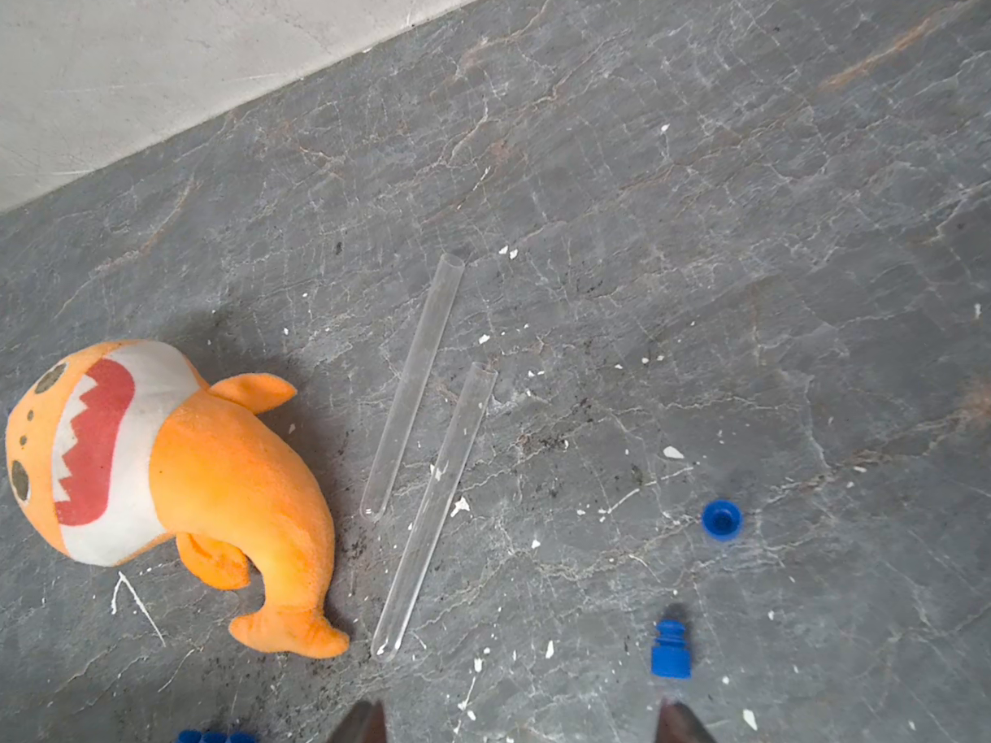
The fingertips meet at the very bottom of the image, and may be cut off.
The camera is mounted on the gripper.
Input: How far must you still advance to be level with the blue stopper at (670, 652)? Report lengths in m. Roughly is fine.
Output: 0.10 m
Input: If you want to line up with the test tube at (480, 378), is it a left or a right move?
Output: left
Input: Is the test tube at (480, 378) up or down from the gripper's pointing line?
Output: down
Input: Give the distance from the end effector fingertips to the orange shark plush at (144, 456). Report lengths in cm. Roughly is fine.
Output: 27 cm
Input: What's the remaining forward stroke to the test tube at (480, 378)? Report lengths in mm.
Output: 215 mm
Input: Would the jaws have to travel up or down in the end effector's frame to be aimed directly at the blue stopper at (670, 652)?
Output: down
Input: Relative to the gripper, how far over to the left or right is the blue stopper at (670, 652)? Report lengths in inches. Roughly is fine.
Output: 2 in to the right
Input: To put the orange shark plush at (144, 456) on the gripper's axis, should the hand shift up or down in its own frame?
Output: down
